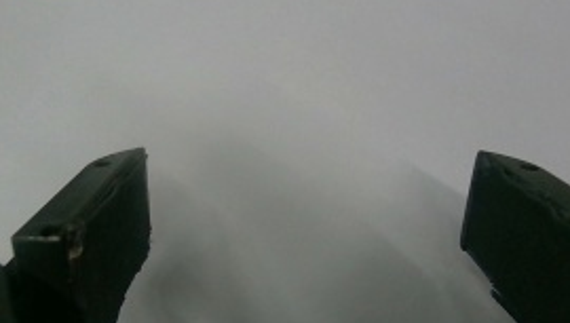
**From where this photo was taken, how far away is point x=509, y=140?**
14.4 centimetres

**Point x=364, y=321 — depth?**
11.0 centimetres

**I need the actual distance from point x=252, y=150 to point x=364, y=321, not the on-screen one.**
5.5 centimetres

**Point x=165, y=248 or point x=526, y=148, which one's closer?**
point x=165, y=248

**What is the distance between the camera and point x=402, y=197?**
12.9 centimetres

